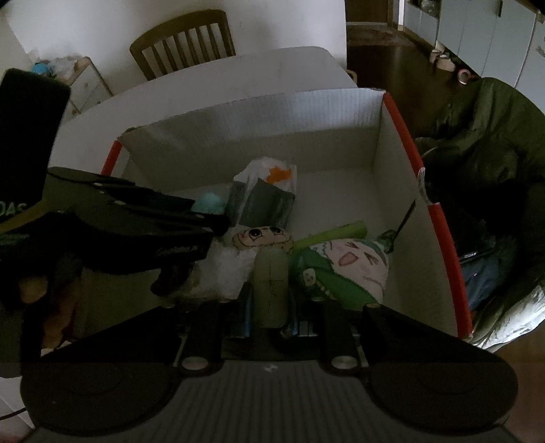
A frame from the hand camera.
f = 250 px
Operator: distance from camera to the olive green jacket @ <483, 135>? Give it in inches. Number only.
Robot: 15.4
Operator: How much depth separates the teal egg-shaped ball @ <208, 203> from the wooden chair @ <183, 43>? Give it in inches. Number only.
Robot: 23.2
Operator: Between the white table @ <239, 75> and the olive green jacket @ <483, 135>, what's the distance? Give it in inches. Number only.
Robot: 21.1
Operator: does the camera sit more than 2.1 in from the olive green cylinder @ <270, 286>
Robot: yes
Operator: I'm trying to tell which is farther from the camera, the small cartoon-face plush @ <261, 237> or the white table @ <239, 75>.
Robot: white table
